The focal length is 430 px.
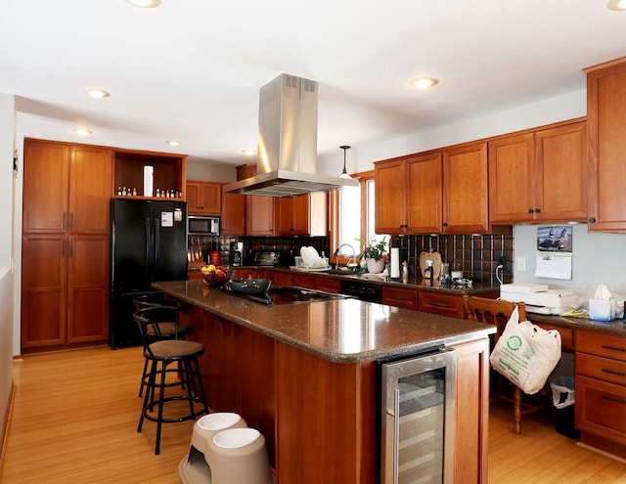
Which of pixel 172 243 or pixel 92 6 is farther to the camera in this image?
pixel 172 243

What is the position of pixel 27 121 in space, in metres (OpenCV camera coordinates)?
(-2.79, -1.18, 4.20)

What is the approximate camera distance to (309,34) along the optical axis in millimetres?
2426

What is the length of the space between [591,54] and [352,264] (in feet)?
11.1

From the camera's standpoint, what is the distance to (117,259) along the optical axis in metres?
5.04

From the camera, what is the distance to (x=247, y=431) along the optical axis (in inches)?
84.5

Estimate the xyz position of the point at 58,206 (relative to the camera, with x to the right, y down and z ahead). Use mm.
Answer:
(-2926, -404, 4934)

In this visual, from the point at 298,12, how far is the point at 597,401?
111 inches

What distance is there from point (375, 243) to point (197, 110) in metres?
2.53

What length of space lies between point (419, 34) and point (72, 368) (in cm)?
436

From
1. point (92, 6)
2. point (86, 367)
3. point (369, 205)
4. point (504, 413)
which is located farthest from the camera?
point (369, 205)

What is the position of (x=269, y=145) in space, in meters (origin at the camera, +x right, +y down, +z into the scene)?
(-0.32, -0.72, 3.18)

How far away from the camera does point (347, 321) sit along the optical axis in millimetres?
2156

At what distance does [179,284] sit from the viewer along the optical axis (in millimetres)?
3740

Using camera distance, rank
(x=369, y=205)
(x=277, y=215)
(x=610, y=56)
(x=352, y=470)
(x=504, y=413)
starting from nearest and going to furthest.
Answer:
(x=352, y=470)
(x=610, y=56)
(x=504, y=413)
(x=369, y=205)
(x=277, y=215)

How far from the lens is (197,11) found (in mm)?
2189

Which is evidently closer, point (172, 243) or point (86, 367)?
point (86, 367)

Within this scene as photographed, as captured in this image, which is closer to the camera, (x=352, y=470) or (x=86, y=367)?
(x=352, y=470)

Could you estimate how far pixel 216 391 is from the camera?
306cm

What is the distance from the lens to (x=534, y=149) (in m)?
3.25

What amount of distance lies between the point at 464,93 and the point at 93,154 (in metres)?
4.20

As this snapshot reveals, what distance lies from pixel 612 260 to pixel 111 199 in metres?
5.09

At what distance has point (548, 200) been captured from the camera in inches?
125
